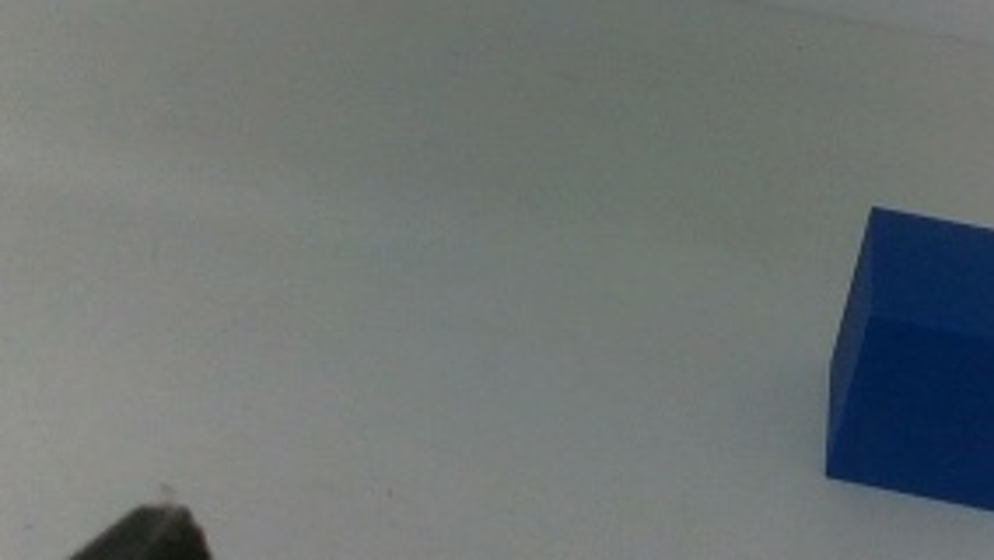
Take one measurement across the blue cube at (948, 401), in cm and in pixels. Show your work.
Physical span ≈ 6.6 cm
Edges: (930, 494), (983, 230)
Span in pixels = sqrt((983 - 930)^2 + (494 - 230)^2) = 269 px
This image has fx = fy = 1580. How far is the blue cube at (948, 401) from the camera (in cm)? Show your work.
Depth = focal length * physical span / span in pixels = 1580 * 6.6 / 269 = 38.8 cm
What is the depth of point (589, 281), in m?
0.445
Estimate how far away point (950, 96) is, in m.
0.587
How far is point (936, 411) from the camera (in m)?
0.368
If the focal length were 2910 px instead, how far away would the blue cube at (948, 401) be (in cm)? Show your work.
Depth = focal length * physical span / span in pixels = 2910 * 6.6 / 269 = 71.4 cm
